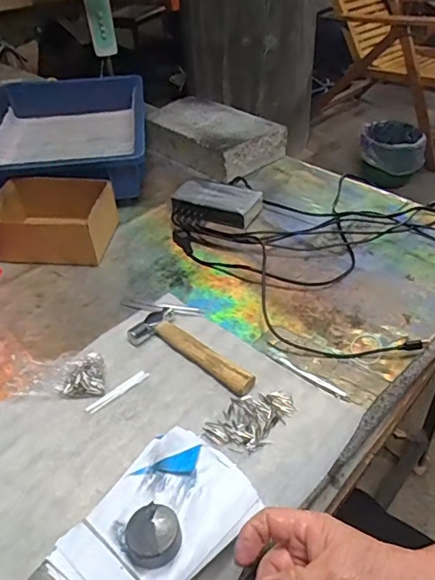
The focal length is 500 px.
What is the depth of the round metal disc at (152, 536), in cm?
37.3
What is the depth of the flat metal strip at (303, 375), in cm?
55.5
